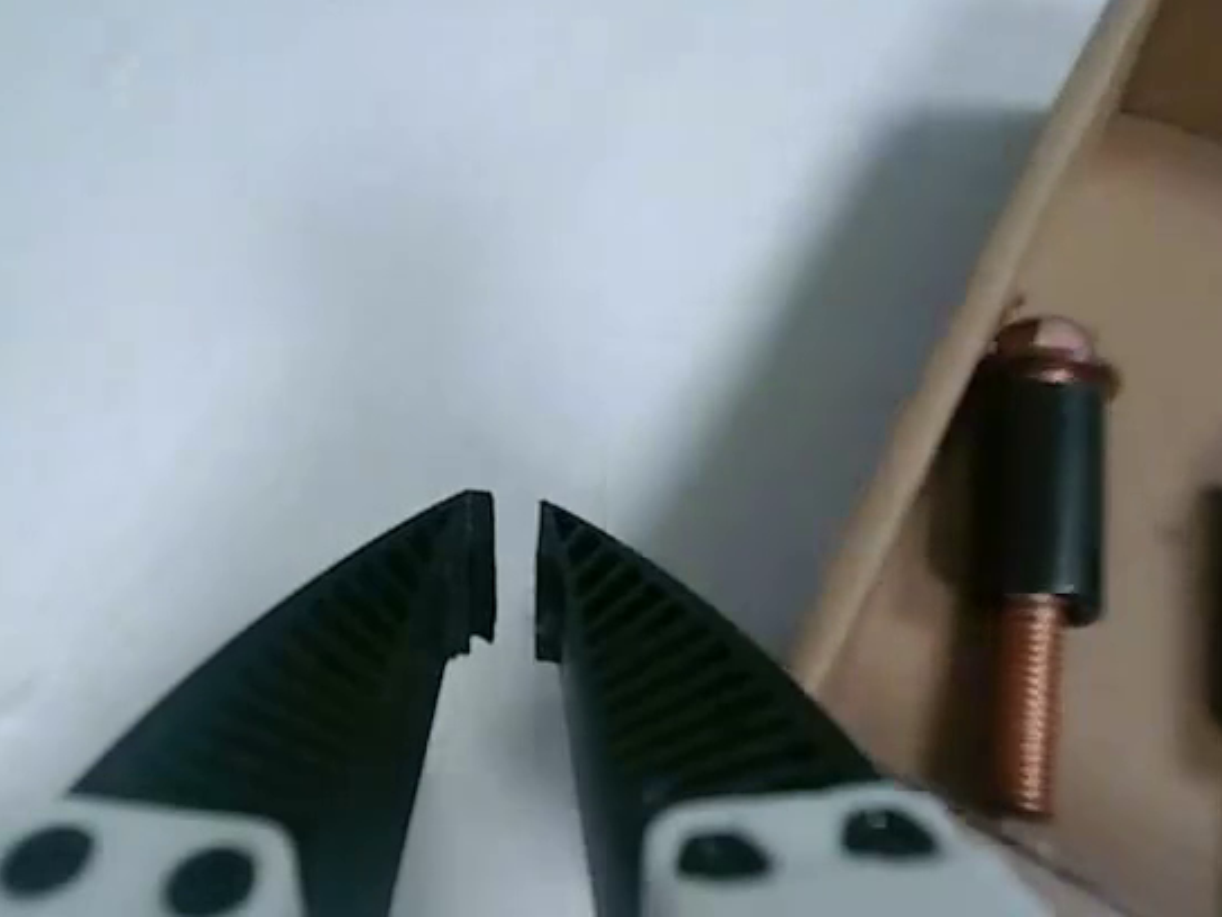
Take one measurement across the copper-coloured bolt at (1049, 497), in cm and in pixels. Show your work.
Real span ≈ 7.5 cm
Edge pixels: (1049, 318), (1049, 814)
Span in pixels = 814 - 318 = 496 px
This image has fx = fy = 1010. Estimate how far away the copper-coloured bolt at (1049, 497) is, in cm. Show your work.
Distance = focal length · real span / span in pixels = 1010 · 7.5 / 496 = 15.3 cm
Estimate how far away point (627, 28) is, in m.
0.240
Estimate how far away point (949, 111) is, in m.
0.214
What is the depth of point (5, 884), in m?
0.069
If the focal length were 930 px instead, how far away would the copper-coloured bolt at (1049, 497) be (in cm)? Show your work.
Distance = focal length · real span / span in pixels = 930 · 7.5 / 496 = 14.1 cm
